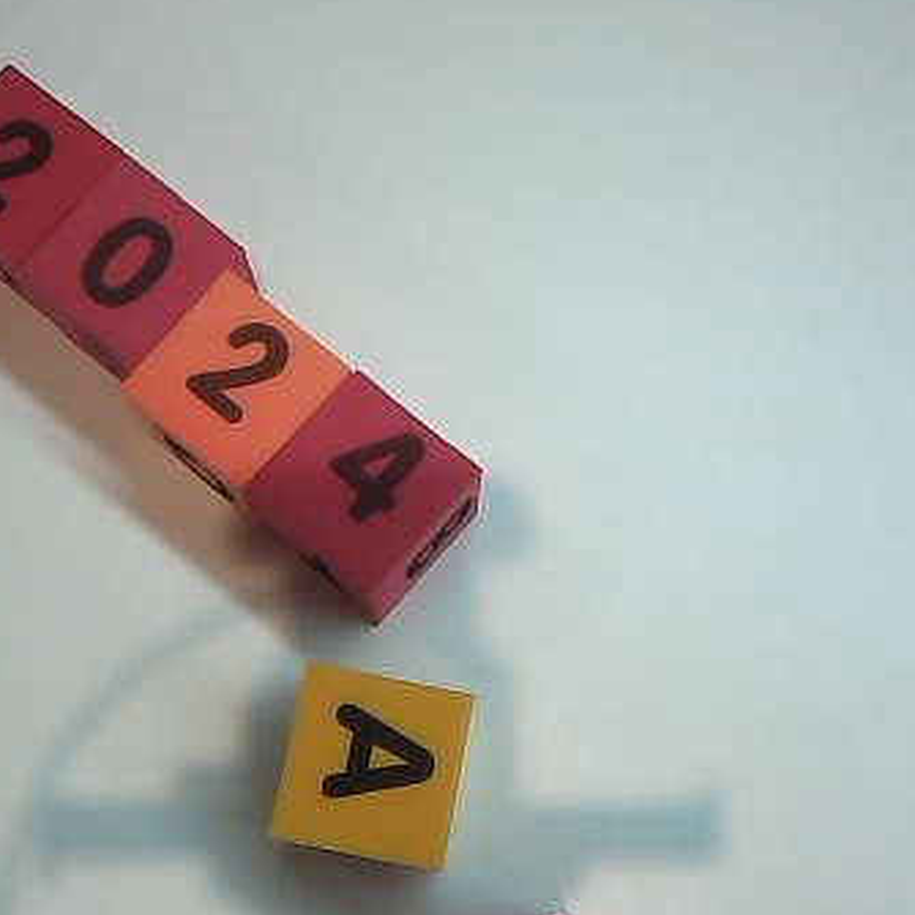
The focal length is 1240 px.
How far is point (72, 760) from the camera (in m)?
0.401
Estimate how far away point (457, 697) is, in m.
0.350
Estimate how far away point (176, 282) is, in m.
0.381
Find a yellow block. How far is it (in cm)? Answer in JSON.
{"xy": [375, 747], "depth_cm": 34.8}
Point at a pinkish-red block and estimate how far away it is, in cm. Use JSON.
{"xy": [370, 495], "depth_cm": 36.4}
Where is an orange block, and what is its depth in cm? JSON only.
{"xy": [236, 378], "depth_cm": 37.4}
